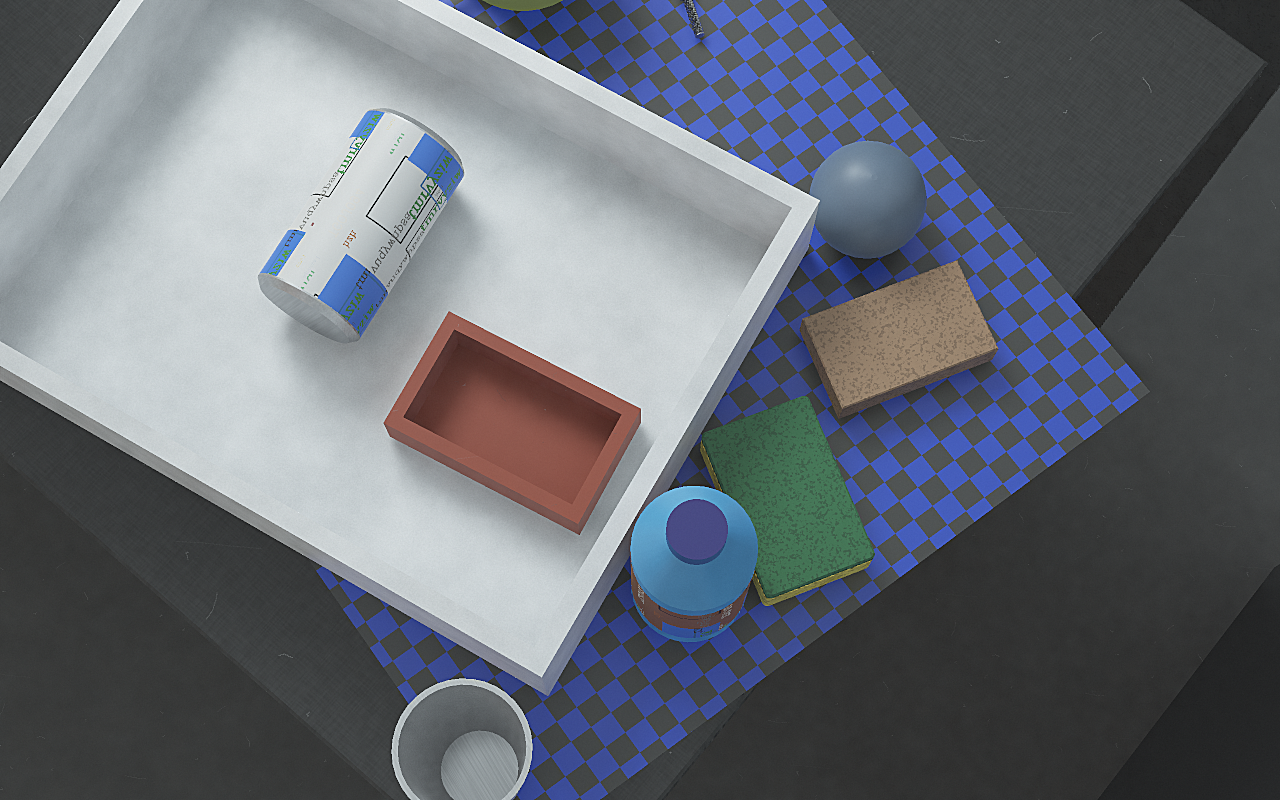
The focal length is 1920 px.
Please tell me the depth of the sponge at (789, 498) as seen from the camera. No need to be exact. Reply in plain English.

The distance from the camera to the sponge at (789, 498) is 41 inches.

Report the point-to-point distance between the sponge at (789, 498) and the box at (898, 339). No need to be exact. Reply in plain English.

distance from the sponge at (789, 498) to the box at (898, 339) is roughly 4 inches

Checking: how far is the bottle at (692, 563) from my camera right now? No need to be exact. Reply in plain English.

In camera coordinates, the bottle at (692, 563) has a depth of 37 inches.

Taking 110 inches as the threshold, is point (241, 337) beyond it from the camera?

no

